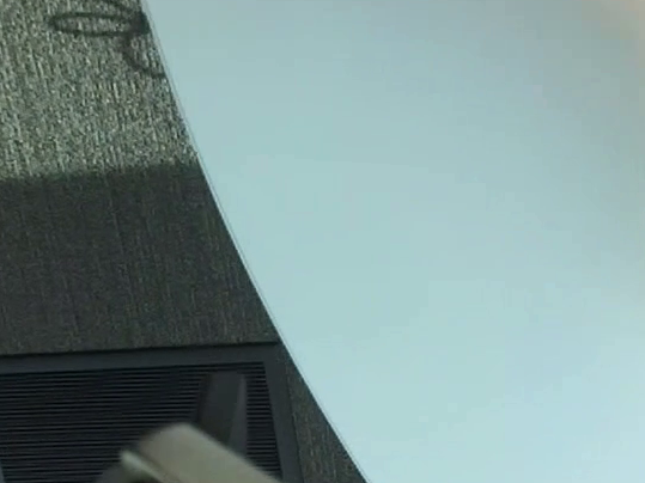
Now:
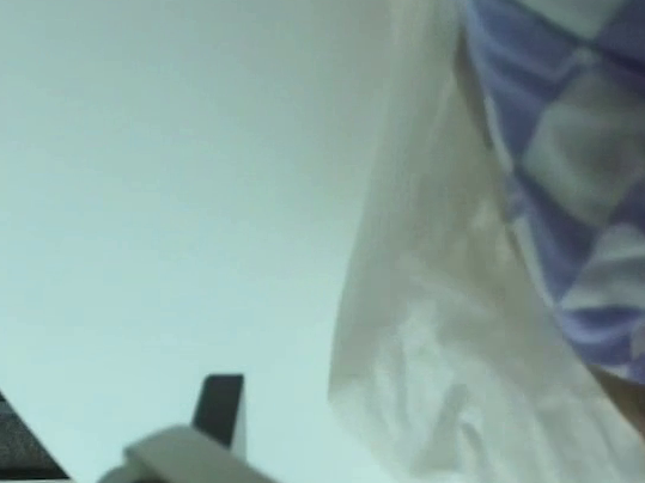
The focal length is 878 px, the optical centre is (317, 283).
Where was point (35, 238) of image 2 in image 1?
[368, 249]
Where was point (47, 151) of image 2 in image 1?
[389, 171]
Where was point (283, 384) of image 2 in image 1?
[579, 380]
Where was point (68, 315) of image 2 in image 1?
[388, 319]
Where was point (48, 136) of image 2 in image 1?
[392, 159]
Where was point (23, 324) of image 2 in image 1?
[345, 329]
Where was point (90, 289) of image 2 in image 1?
[410, 295]
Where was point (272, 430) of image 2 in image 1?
[564, 426]
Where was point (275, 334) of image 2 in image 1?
[576, 332]
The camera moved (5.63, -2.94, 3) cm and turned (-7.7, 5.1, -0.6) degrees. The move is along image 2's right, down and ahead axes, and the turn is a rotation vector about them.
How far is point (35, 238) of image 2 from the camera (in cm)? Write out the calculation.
Match in image 1: (368, 249)
Lens distortion: small
Without the rotation = (368, 249) rotated by (7.7, -5.1, 0.6) degrees = (291, 130)
Shift in x = 291 - 35 = 256 px
Pixels from centre = 291 - 317 = -26 px
Depth = (focal length * move right - pixels from centre * move ahead) / shift = (878 * 5.63 - (-26) * 3) / 256 = (4943.14 - (-78)) / 256 = 5021.14 / 256 = 19.6 cm
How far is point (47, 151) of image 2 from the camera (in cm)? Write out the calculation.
Match in image 1: (389, 171)
Lens distortion: small
Without the rotation = (389, 171) rotated by (7.7, -5.1, 0.6) degrees = (313, 49)
Shift in x = 313 - 47 = 266 px
Pixels from centre = 313 - 317 = -4 px
Depth = (focal length * move right - pixels from centre * move ahead) / shift = (878 * 5.63 - (-4) * 3) / 266 = (4943.14 - (-12)) / 266 = 4955.14 / 266 = 18.6 cm
